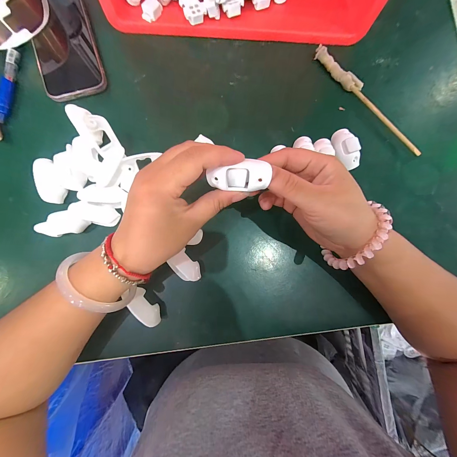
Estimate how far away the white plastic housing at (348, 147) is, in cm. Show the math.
Edges: (340, 129), (354, 169)
True span: about 5.4 cm
Span in pixels = sqrt((354 - 340)^2 + (169 - 129)^2) = 42 px
Focal length: about 210 px
Depth = focal length * true span / span in pixels = 210 * 5.4 / 42 = 27.0 cm
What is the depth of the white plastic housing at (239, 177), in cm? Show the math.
Edges: (205, 175), (272, 175)
True span: about 5.4 cm
Span in pixels = 272 - 205 = 67 px
Depth = focal length * true span / span in pixels = 210 * 5.4 / 67 = 16.9 cm
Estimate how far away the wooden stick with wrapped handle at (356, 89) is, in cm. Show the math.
Edges: (315, 51), (420, 152)
True span: about 20.0 cm
Span in pixels = sqrt((420 - 315)^2 + (152 - 51)^2) = 146 px
Depth = focal length * true span / span in pixels = 210 * 20.0 / 146 = 28.8 cm
